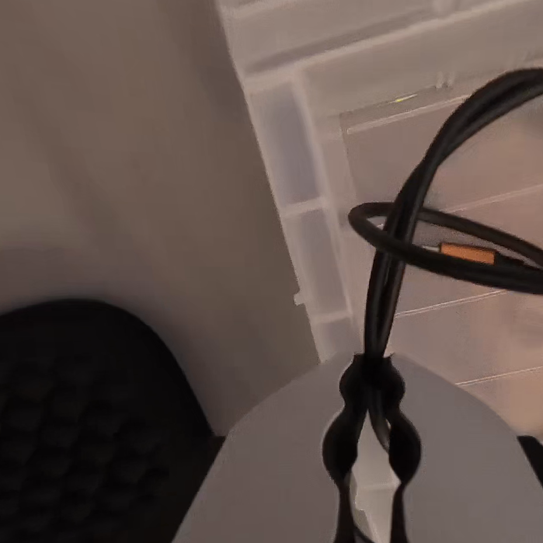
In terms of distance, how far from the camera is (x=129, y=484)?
0.208 metres

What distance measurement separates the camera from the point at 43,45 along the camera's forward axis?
0.213 m

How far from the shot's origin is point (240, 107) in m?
0.196

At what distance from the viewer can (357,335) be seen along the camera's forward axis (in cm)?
14.0

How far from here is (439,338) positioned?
18.1cm

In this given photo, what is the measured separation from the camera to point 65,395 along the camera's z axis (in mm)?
209

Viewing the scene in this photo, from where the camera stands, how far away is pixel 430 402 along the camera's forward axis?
3.79 inches

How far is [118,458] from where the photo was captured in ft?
0.682

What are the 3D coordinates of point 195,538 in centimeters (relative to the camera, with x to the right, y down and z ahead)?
(-1.2, 4.2, 7.1)

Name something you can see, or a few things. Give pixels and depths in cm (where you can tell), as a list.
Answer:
- doubled black usb cable (428,165)
- pale worktop (28,68): 21.6 cm
